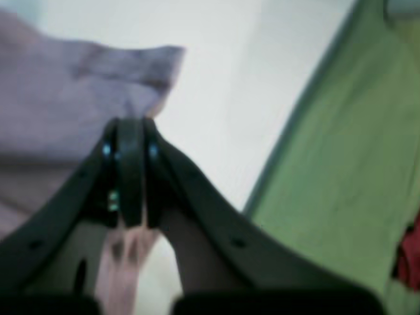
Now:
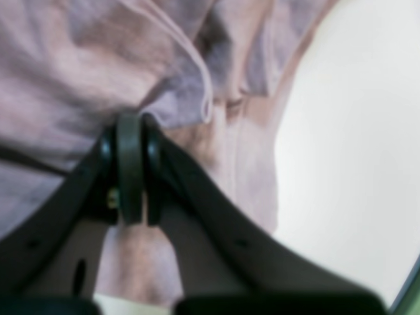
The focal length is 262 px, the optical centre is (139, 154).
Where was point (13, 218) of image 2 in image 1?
out of view
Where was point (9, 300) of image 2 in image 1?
on the gripper
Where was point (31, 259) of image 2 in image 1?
on the gripper
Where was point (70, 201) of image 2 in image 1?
on the gripper
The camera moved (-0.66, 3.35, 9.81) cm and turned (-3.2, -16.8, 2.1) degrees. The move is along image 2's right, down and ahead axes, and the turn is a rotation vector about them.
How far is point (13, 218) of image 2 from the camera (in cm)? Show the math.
Match in image 1: out of view, so can't triangulate
Depth ~ 12.3 cm
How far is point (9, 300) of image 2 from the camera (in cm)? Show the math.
Match in image 1: it moves with the camera, so can't triangulate
Depth ~ 3.9 cm
